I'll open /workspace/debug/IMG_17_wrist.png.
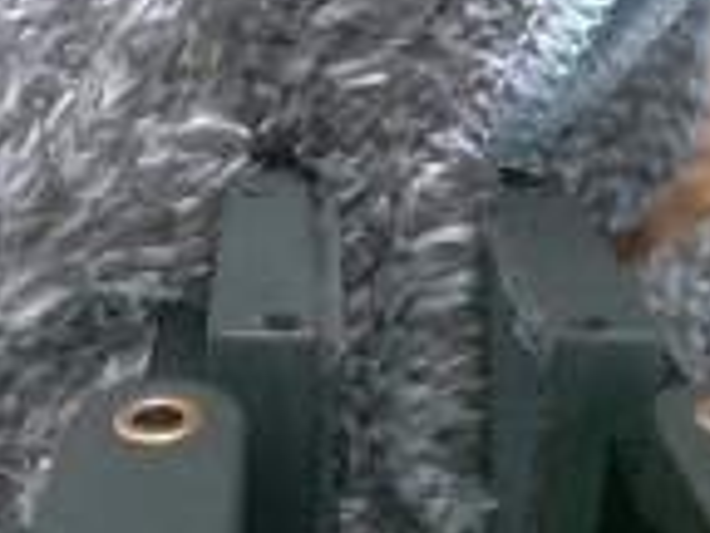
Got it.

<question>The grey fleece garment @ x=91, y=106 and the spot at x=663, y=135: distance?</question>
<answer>6.2 cm</answer>
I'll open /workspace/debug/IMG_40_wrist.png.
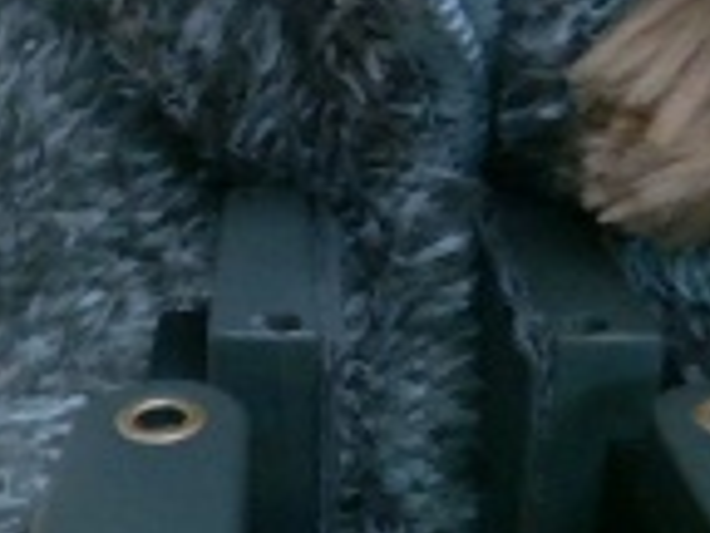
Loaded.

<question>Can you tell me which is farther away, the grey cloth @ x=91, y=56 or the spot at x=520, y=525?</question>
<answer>The grey cloth @ x=91, y=56</answer>
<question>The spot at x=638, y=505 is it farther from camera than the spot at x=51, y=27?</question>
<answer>No</answer>
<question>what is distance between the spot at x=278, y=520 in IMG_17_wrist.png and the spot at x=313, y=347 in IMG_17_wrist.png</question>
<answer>1.5 cm</answer>
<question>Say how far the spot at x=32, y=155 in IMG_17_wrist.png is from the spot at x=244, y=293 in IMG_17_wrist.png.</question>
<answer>3.3 cm</answer>
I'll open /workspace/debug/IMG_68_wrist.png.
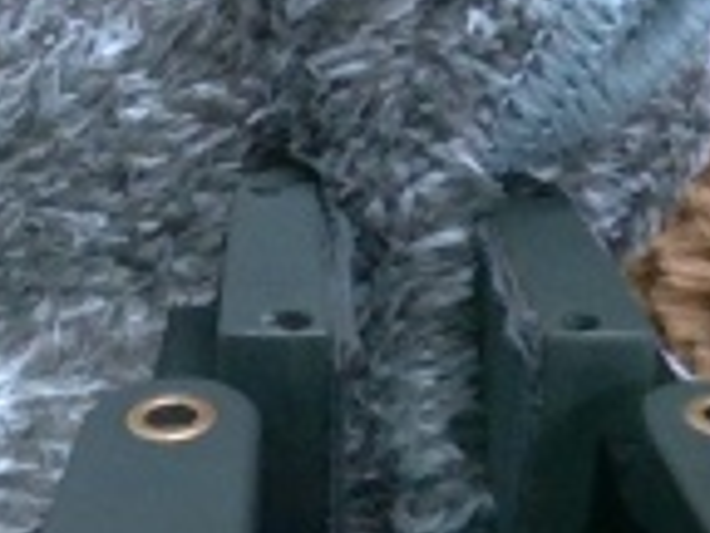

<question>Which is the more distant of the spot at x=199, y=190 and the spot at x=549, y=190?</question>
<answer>The spot at x=199, y=190</answer>
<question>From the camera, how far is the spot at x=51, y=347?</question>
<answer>12.6 cm</answer>
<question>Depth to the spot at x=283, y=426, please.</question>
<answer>8.5 cm</answer>
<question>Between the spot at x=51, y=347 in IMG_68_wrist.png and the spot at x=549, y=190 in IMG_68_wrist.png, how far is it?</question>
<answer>6.1 cm</answer>
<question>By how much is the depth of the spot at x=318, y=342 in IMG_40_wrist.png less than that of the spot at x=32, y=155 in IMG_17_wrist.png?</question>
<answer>2.2 cm</answer>
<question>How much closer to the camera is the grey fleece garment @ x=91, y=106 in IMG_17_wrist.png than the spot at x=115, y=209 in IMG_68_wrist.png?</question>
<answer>2.9 cm</answer>
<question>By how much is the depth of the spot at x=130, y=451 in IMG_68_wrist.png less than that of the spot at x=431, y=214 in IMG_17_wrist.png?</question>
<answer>2.8 cm</answer>
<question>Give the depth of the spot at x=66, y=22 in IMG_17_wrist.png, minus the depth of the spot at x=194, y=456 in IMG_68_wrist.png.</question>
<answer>3.5 cm</answer>
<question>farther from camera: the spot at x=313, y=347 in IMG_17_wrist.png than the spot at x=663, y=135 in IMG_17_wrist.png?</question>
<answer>No</answer>
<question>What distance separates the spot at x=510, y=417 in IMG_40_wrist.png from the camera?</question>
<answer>8.7 cm</answer>
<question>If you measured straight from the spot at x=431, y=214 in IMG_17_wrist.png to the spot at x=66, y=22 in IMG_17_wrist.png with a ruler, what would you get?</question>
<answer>4.2 cm</answer>
